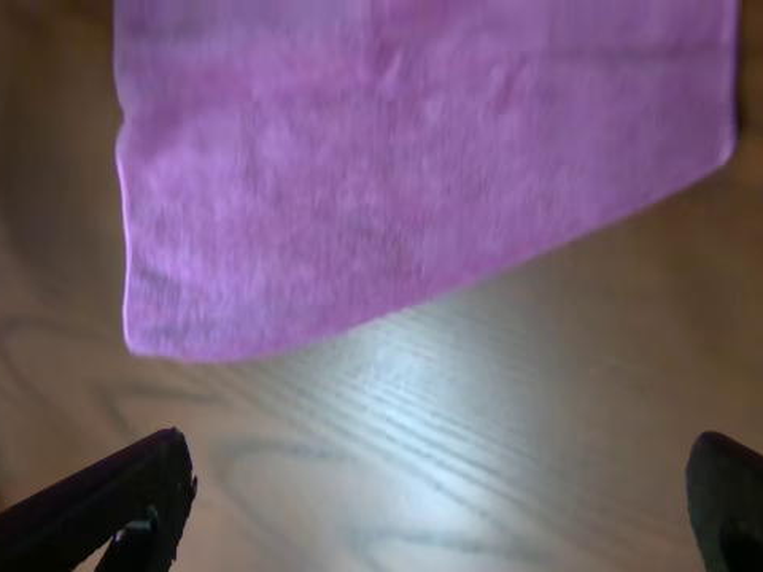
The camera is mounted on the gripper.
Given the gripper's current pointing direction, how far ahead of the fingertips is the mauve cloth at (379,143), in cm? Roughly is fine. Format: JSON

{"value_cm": 17}

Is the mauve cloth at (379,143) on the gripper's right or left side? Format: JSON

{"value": "left"}

